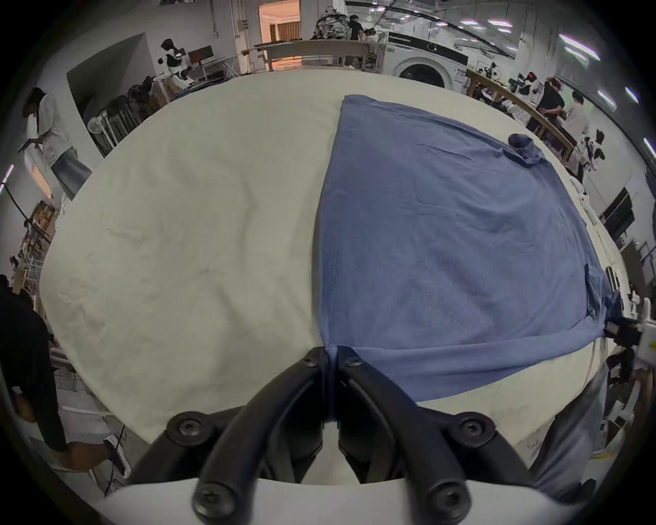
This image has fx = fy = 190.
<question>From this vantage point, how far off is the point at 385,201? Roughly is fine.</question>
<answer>That's 8 in.</answer>
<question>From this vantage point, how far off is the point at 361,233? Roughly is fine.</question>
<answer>That's 7 in.</answer>
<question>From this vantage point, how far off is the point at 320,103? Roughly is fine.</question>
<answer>That's 11 in.</answer>
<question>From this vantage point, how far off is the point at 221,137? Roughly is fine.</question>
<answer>That's 9 in.</answer>
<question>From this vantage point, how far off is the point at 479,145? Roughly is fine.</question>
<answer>That's 9 in.</answer>
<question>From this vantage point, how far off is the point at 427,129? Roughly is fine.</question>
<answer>That's 10 in.</answer>
